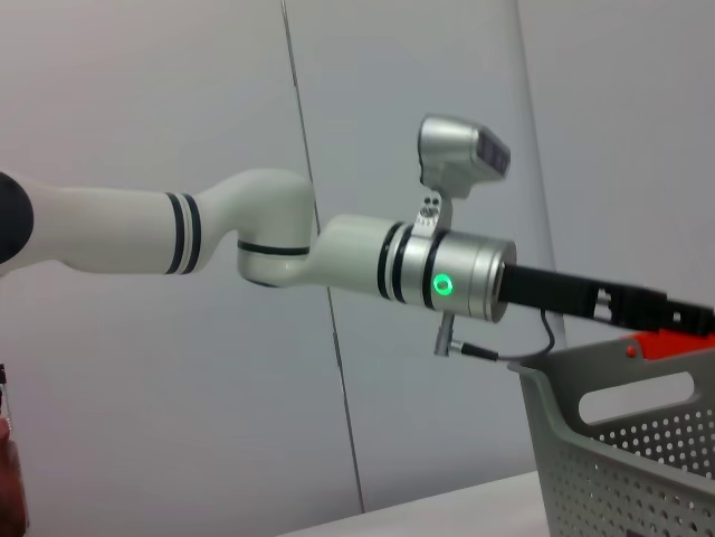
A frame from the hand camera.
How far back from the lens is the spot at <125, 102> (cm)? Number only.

85.4

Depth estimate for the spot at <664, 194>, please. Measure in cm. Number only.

71.9

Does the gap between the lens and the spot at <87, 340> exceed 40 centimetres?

Yes

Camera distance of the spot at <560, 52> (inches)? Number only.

32.9

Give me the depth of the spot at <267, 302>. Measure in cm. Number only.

87.5

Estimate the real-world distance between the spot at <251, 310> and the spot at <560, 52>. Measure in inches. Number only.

19.8

